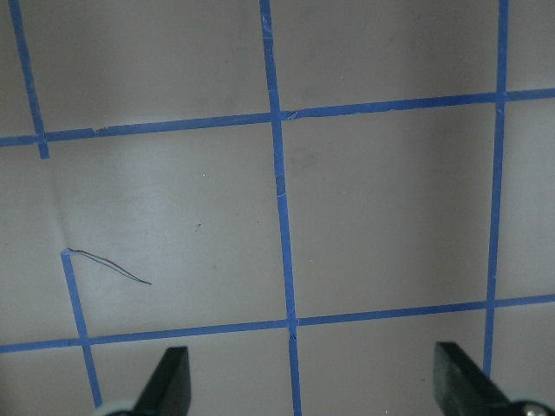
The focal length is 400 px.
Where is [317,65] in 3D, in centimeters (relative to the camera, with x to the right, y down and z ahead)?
(3.9, -14.6, 41.2)

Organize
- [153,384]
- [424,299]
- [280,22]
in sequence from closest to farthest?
[153,384]
[280,22]
[424,299]

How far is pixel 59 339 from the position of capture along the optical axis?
1.564ft

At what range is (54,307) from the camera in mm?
467

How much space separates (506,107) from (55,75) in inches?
18.46

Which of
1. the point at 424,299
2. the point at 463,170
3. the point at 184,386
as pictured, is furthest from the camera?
the point at 424,299

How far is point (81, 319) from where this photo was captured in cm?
47.1

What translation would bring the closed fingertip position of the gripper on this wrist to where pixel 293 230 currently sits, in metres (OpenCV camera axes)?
(0.004, -0.033, 0.293)

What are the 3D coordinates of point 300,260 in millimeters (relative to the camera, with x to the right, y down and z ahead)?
(24, 60, 462)

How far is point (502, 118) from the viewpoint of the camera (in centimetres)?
43.0

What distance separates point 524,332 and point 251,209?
0.367 metres

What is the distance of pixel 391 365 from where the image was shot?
0.499 m

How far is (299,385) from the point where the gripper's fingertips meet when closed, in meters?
0.379

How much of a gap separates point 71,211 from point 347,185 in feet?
0.994

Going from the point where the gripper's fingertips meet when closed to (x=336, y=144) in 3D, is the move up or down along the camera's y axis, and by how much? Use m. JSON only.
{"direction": "up", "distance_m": 0.126}

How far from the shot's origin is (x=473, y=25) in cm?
40.7

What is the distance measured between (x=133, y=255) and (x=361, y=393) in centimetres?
32.7

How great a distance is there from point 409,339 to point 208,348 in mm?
244

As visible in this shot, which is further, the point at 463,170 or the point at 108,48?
the point at 463,170

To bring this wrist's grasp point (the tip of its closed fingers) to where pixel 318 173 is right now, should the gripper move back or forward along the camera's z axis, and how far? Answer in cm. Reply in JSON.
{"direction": "forward", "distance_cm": 27.9}

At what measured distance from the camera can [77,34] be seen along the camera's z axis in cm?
39.8

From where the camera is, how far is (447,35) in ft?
1.340

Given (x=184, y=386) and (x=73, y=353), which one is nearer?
(x=184, y=386)

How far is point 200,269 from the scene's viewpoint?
461mm

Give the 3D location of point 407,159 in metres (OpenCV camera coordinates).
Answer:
(0.139, -0.053, 0.438)

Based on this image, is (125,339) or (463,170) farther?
(125,339)

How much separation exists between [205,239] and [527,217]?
0.366m
